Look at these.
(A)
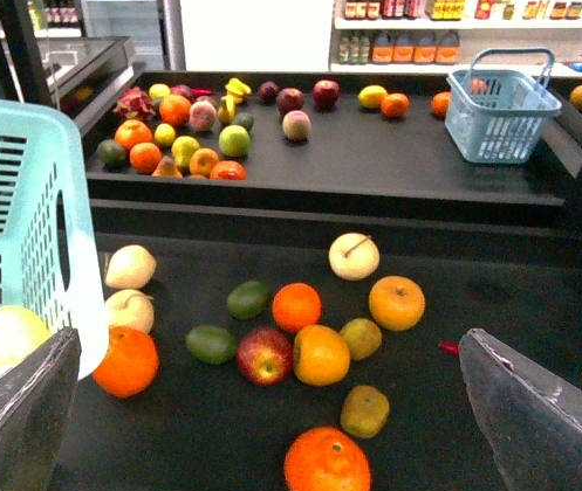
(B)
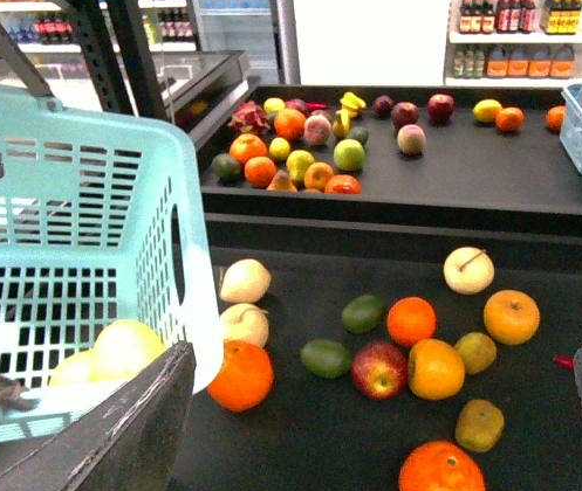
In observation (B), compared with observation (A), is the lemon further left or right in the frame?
right
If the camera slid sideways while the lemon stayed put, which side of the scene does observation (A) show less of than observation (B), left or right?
left
